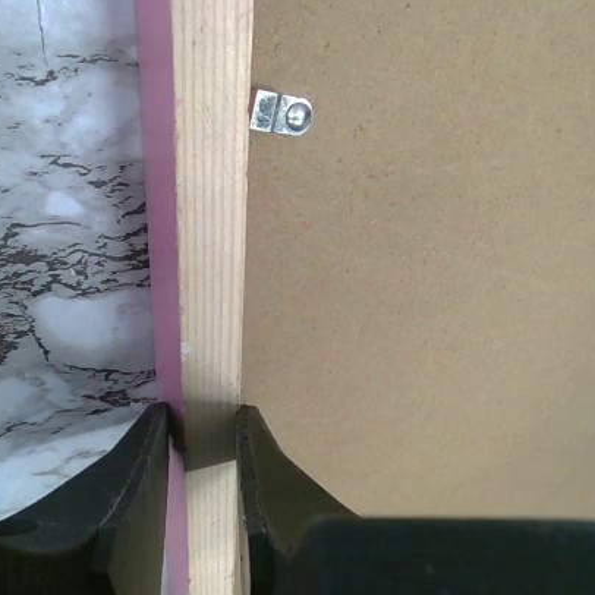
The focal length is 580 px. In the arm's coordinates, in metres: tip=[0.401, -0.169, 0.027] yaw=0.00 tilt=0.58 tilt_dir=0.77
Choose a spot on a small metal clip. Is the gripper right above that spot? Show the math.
Small metal clip: pixel (285, 115)
Going straight down, the gripper lands at: (203, 418)
Gap right in the picture ≈ 0.021 m
Gap up in the picture ≈ 0.072 m
Picture right, in the arm's axes = (cos(yaw), sin(yaw)) = (cos(0.00), sin(0.00)) = (1.000, 0.000)
Picture up, in the arm's axes = (-sin(yaw), cos(yaw)) = (0.000, 1.000)
Move = gap right * picture right + gap up * picture up = 0.021 * (1.000, 0.000) + 0.072 * (0.000, 1.000) = (0.021, 0.072) m
New position = tip + move = (0.401, -0.169) + (0.021, 0.072) = (0.422, -0.097) m
Distance to move = sqrt(0.021^2 + 0.072^2) = 0.075 m
Lined up (within 0.02 m)? 0.075 >= 0.02, so no
